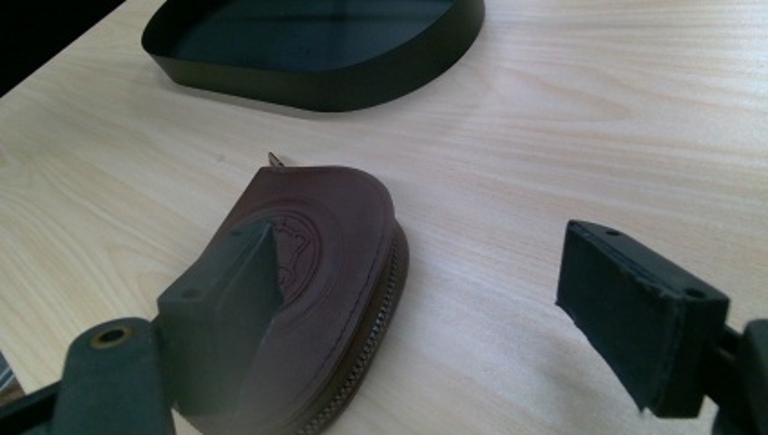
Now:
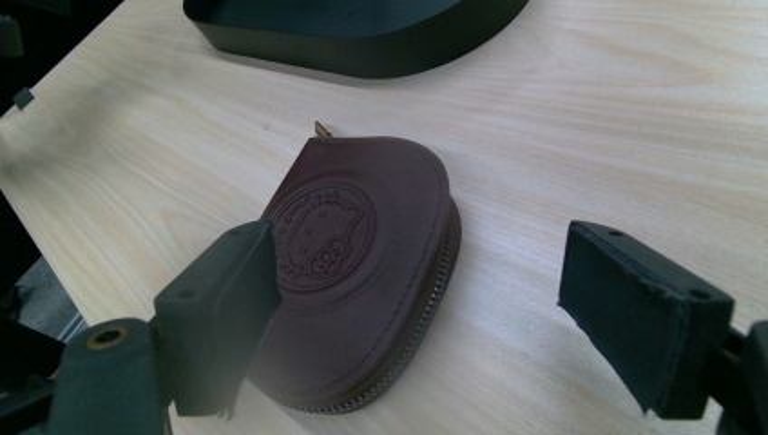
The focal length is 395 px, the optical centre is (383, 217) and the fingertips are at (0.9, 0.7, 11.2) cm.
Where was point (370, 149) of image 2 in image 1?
[319, 177]
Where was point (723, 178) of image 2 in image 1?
[645, 203]
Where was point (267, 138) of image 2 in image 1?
[220, 169]
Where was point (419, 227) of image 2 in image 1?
[363, 253]
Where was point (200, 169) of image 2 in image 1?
[149, 200]
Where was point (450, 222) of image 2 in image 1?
[395, 247]
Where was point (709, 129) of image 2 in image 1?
[632, 159]
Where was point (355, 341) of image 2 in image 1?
[296, 370]
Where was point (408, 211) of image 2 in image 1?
[353, 237]
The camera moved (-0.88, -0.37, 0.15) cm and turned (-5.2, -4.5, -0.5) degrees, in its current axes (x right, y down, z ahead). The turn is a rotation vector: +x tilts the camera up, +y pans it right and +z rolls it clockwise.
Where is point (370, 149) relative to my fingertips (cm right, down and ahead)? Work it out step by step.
In image 1: (319, 177)
Lens distortion: small
Without the rotation = (319, 177) rotated by (5.2, 4.5, 0.5) degrees = (350, 140)
Parallax in x = 350 - 370 = -20 px
Pixels from centre = 350 - 383 = -33 px
Depth = (focal length * move right - pixels from centre * move ahead) / parallax = (395 * (-0.88) - (-33) * 0.15) / (-20) = (-347.6 - (-4.95)) / (-20) = -342.65 / (-20) = 17.1 cm
Right of the camera = (x - centre x) * depth / focal length = (370 - 383) * 17.1 / 395 = -0.6 cm
Down from the camera = (y - centre y) * depth / focal length = (149 - 217) * 17.1 / 395 = -2.9 cm
Offset = (right, down, depth) - fingertips = (-0.6, -2.9, 17.1) - (0.9, 0.7, 11.2) = (-1.5, -3.6, 5.9) cm
Would closing now pinch that exact spot? no
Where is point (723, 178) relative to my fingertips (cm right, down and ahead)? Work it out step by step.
In image 1: (645, 203)
Lens distortion: small
Without the rotation = (645, 203) rotated by (5.2, 4.5, 0.5) degrees = (695, 168)
Parallax in x = 695 - 723 = -28 px
Pixels from centre = 695 - 383 = 312 px
Depth = (focal length * move right - pixels from centre * move ahead) / parallax = (395 * (-0.88) - 312 * 0.15) / (-28) = (-347.6 - 46.8) / (-28) = -394.4 / (-28) = 14.1 cm
Right of the camera ~ 12.3 cm
Down from the camera ~ -1.4 cm
Offset = (right, down, depth) - fingertips = (12.3, -1.4, 14.1) - (0.9, 0.7, 11.2) = (11.4, -2.1, 2.9) cm
Would closing now pinch that exact spot? no
